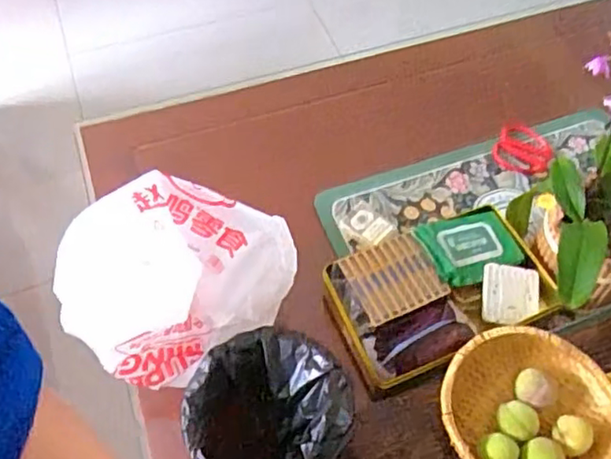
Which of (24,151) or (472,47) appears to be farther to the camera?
(24,151)

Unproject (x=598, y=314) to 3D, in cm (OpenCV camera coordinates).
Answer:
(43.5, 12.6, 90.6)

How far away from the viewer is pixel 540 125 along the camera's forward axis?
1.14 meters

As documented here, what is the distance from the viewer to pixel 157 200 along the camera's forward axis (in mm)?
721

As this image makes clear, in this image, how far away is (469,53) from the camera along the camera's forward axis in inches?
48.41

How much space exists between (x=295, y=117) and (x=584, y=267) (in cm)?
59.7

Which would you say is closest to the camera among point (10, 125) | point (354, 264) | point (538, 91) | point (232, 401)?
point (232, 401)

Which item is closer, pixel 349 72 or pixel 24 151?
pixel 349 72

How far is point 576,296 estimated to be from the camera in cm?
79.4

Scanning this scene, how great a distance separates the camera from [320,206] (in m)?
1.04

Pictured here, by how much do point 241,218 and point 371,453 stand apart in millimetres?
335

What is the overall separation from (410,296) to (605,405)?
0.915 feet

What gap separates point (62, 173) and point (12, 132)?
17.0 cm

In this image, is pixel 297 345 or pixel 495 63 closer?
pixel 297 345

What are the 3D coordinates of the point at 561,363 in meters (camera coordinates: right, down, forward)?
(0.333, 0.173, 0.794)

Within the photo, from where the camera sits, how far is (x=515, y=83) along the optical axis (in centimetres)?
119.1

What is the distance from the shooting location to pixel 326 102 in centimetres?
117.9

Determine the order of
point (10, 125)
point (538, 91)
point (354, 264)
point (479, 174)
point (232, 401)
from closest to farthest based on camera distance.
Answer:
point (232, 401) → point (354, 264) → point (479, 174) → point (538, 91) → point (10, 125)

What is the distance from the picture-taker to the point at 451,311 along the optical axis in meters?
0.84

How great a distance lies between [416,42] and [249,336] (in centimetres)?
75.4

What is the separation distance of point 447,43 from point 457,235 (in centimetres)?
50.7

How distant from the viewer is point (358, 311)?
85.1 cm

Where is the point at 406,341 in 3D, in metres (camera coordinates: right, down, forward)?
(0.132, 0.145, 0.810)
